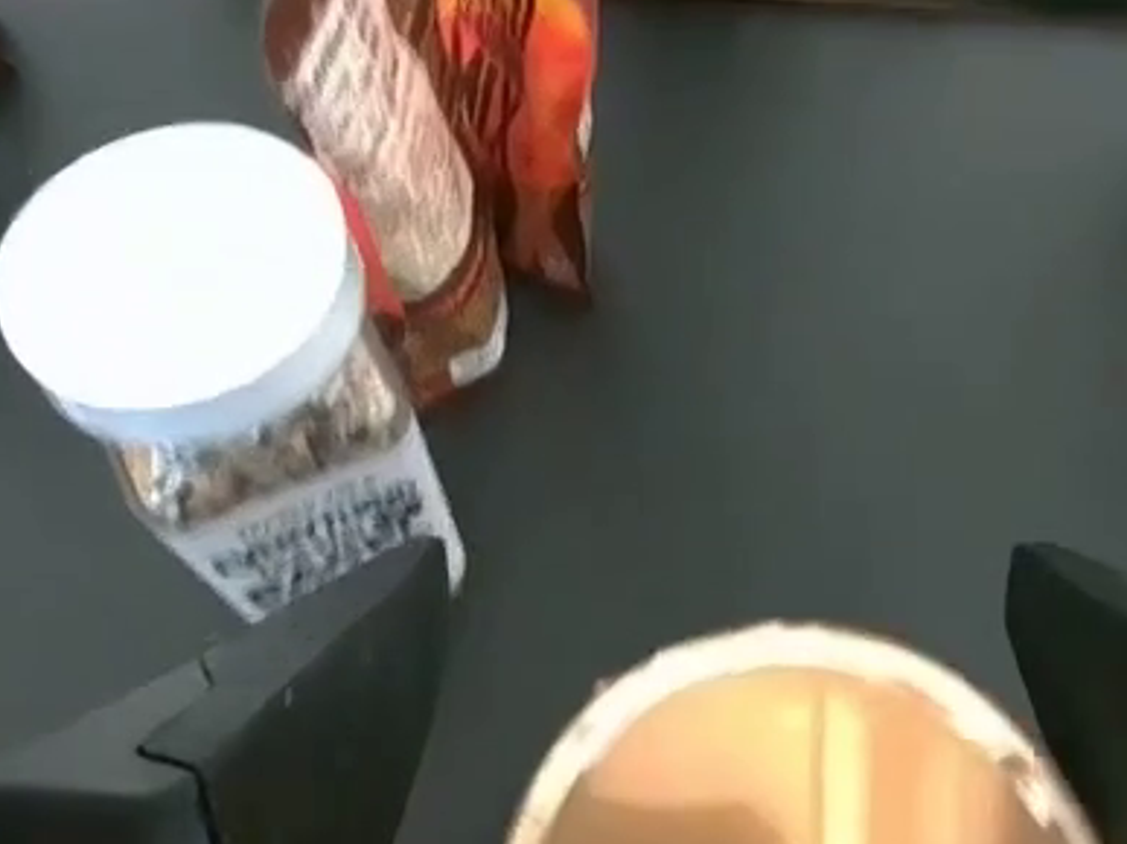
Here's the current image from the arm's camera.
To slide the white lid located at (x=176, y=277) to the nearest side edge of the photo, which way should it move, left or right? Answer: Left.
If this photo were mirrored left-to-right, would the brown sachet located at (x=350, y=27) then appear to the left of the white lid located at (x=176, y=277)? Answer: Yes.
